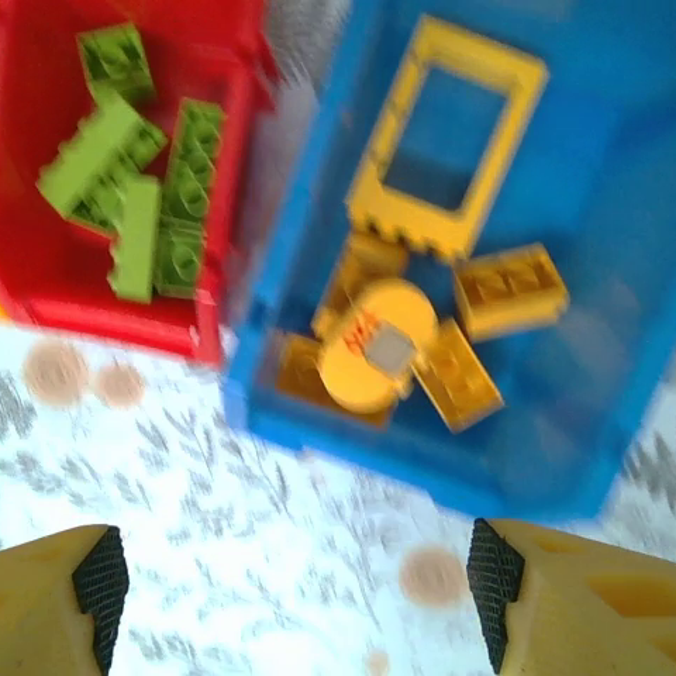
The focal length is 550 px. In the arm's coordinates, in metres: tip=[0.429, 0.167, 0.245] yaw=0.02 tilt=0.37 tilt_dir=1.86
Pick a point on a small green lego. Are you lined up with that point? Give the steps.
Small green lego: pixel (114, 144)
Where the gripper would land: (328, 383)
Error right in the picture ≈ -0.104 m
Error up in the picture ≈ 0.117 m
Picture right, in the arm's axes = (cos(yaw), sin(yaw)) = (cos(0.02), sin(0.02)) = (1.000, 0.020)
Picture up, in the arm's axes = (-sin(yaw), cos(yaw)) = (-0.020, 1.000)
Move = error right × picture right + error up × picture up = -0.104 × (1.000, 0.020) + 0.117 × (-0.020, 1.000) = (-0.106, 0.115) m
Target = tip + move = (0.429, 0.167) + (-0.106, 0.115) = (0.323, 0.282) m
Length of the move = √((-0.106)² + 0.115²) = 0.156 m
Lined up (within 0.02 m)? 0.156 ≥ 0.02, so no
